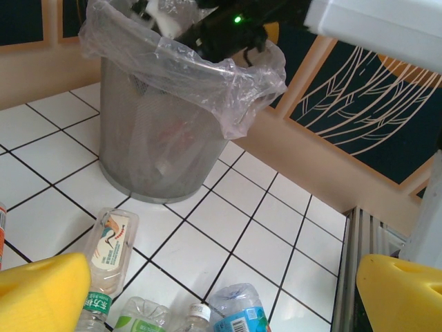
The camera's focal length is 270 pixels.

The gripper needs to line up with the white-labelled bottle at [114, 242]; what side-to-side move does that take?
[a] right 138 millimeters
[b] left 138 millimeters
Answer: b
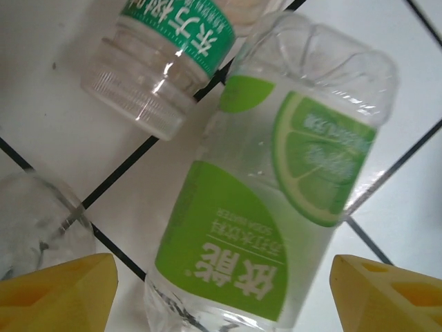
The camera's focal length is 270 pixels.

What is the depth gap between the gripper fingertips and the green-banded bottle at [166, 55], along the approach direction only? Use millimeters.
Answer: 27 millimeters
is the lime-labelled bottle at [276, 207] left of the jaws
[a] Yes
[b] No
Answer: b
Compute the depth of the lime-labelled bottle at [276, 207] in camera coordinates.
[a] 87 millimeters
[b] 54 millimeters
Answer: a
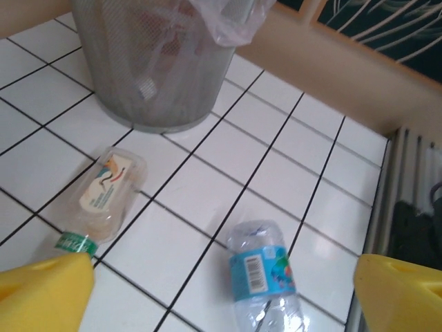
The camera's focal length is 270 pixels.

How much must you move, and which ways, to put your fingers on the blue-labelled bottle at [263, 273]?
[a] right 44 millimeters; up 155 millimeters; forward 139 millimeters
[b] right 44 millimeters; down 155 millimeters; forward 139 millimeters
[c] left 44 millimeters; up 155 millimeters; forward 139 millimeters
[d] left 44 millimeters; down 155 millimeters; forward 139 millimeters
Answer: b
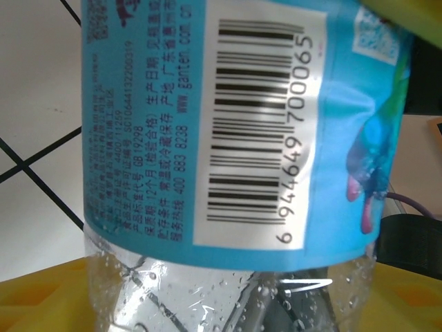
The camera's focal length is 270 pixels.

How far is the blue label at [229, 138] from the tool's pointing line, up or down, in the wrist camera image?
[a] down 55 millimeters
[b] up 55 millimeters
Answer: b
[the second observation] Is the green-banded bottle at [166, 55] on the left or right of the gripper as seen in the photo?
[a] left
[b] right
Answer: a
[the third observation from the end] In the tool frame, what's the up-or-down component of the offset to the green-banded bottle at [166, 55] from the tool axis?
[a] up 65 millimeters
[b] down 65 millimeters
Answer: a
